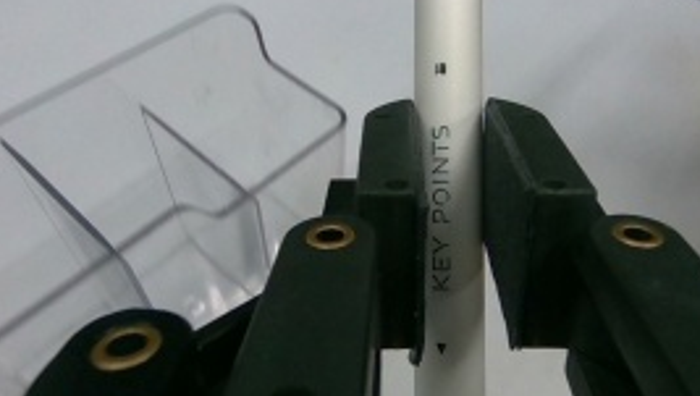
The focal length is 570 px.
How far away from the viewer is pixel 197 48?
0.207 metres

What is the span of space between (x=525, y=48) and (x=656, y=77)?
3.37 inches

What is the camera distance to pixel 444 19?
0.094 m

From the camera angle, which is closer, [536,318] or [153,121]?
[536,318]

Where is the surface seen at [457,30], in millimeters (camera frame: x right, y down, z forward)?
(18, -28, 94)

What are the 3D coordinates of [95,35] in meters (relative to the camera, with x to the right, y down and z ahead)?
(-0.158, -0.102, 0.369)

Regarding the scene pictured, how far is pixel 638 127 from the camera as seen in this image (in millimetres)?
317

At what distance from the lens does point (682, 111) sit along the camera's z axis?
324 millimetres

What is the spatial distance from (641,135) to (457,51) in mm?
266

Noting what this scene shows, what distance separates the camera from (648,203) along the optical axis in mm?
283

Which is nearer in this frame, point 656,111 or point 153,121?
point 153,121

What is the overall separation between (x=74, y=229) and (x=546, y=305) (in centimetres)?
16.0

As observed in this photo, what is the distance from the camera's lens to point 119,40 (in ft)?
1.200

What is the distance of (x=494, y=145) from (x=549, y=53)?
302mm

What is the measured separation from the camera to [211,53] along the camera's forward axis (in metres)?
0.212

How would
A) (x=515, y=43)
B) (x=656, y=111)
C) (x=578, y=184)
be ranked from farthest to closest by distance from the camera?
(x=515, y=43) > (x=656, y=111) > (x=578, y=184)

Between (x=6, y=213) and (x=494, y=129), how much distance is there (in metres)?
0.159

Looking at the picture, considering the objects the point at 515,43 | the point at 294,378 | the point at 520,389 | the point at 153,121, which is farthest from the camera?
the point at 515,43

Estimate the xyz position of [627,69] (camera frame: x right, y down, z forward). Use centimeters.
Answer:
(18.0, -8.3, 34.9)

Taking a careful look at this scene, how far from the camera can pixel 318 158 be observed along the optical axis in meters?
0.190

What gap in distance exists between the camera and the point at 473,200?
0.096 m

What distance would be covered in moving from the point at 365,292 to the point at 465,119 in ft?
0.139

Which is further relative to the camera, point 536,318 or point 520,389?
point 520,389
